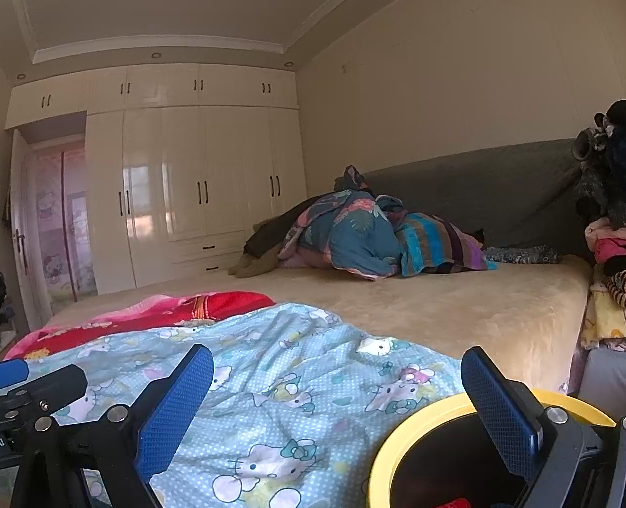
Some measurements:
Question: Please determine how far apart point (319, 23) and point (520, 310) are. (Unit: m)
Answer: Best guess: 2.9 m.

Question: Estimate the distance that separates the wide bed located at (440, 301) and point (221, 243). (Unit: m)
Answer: They're about 2.5 m apart.

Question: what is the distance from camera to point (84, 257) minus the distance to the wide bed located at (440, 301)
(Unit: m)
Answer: By about 2.0 m.

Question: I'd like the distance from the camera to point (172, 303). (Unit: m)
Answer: Its depth is about 1.0 m.

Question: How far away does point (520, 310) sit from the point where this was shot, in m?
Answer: About 0.6 m.

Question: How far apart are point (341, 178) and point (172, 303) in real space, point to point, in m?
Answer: 2.1 m or so.

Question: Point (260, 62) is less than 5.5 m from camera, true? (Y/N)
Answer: Y

